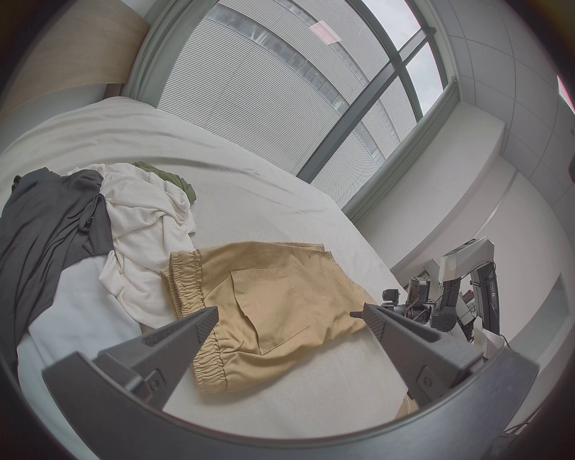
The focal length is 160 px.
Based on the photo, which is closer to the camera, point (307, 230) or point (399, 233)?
point (307, 230)

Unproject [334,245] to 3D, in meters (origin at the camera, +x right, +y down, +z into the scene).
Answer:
(0.202, 0.061, 0.634)

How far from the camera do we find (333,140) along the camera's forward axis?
1.198 metres

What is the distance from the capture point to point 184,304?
0.139m

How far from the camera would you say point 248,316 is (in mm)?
185

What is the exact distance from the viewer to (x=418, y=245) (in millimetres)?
1448

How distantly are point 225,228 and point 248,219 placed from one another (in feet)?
0.282

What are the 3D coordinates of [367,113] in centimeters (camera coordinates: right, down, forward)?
(72.4, -104.0, 107.5)

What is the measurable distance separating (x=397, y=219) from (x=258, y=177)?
5.717 ft

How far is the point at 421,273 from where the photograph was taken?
5.594 feet

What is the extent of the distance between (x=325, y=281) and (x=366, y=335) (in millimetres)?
190

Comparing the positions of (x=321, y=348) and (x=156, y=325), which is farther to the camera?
(x=321, y=348)

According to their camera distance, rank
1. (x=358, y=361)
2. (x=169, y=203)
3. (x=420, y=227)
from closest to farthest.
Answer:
(x=169, y=203) < (x=358, y=361) < (x=420, y=227)

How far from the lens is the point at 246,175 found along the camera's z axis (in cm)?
59.5

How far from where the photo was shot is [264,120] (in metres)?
0.982

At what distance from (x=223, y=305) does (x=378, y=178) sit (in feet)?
6.157

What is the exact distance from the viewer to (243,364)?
0.137m

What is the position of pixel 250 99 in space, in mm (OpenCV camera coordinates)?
(-246, -901, 847)

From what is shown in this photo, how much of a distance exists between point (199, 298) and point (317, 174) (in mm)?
1439

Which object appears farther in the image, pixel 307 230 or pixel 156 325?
pixel 307 230

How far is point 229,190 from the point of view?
0.439 meters

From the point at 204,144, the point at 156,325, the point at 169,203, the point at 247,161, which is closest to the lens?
the point at 156,325

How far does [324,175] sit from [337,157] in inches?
8.59
